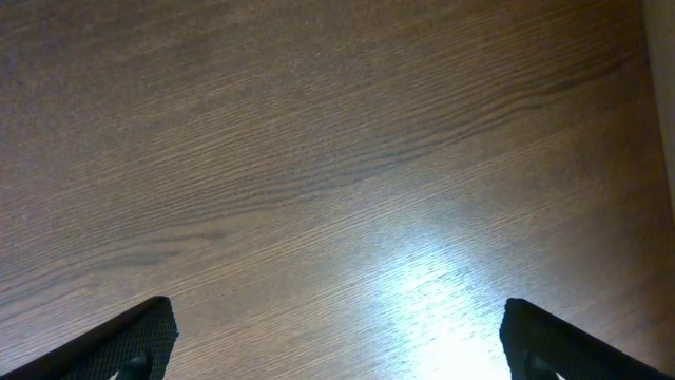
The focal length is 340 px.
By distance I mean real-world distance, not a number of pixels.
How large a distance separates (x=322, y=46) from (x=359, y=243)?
0.147 metres

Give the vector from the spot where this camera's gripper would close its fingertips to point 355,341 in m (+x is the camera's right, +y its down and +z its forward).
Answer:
(0.018, 0.091, 0.186)

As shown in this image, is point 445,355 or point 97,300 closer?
point 97,300

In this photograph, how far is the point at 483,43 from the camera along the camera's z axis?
0.257 meters

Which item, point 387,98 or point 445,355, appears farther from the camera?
point 445,355

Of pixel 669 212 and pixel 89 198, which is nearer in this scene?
pixel 89 198

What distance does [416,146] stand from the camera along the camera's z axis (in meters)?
0.261

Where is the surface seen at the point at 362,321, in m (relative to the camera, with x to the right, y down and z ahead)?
(0.023, 0.108, 0.279)

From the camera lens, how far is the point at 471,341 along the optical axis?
0.978 feet

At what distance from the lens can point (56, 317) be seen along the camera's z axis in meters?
0.242

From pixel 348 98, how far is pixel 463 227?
5.47 inches

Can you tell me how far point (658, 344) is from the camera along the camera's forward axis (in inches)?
13.00

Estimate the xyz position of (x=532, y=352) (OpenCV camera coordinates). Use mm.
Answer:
(47, 39, 80)

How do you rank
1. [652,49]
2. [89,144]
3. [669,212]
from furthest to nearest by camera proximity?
[669,212] → [652,49] → [89,144]

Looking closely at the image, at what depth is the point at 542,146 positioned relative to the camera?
277mm

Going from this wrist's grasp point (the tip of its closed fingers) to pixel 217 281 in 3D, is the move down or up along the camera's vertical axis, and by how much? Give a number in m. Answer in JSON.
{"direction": "down", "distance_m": 0.034}

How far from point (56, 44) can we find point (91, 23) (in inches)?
1.00

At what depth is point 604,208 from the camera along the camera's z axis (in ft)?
0.971

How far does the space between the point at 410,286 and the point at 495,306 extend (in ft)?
0.268

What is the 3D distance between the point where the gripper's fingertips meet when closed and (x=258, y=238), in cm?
16.9

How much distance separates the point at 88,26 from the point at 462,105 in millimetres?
262

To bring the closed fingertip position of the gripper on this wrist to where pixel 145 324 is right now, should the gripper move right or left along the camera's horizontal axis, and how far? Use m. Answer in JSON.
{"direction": "left", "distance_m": 0.045}

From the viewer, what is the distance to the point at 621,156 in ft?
0.952

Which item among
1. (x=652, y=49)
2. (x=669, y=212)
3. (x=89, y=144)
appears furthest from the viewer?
(x=669, y=212)

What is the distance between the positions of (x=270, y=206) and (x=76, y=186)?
0.429 ft

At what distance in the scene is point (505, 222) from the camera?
283 millimetres

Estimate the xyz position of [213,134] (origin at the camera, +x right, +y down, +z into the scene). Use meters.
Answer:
(-0.084, -0.038, 0.238)
